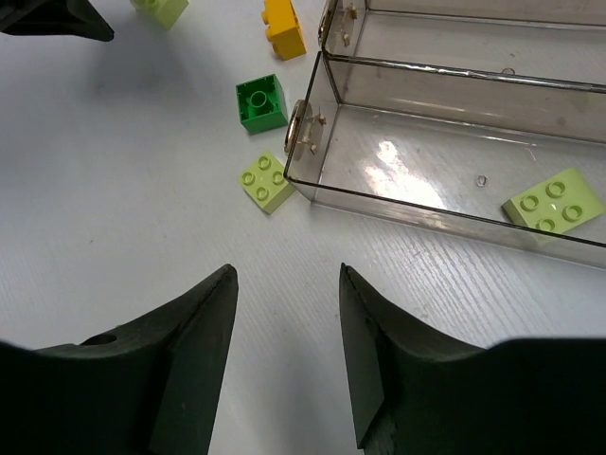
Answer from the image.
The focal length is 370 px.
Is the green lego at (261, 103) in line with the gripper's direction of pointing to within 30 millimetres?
No

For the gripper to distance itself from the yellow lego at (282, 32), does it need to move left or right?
right

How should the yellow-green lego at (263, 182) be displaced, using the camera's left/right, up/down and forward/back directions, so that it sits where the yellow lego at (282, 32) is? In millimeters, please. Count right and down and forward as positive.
(13, -109, 2)

